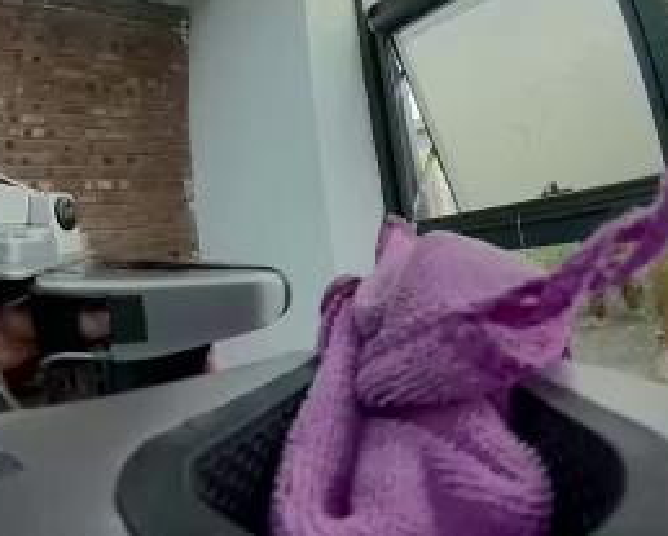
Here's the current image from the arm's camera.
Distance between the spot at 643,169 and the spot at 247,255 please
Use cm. It comes to 139.9 cm.
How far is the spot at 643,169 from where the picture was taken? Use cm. About 80.7 cm from the camera.
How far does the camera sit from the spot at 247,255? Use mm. I'd estimate 1588 mm.
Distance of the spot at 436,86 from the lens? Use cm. Approximately 121.5 cm.
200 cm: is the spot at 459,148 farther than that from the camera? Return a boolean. False
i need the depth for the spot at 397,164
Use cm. Somewhere near 123.5 cm.
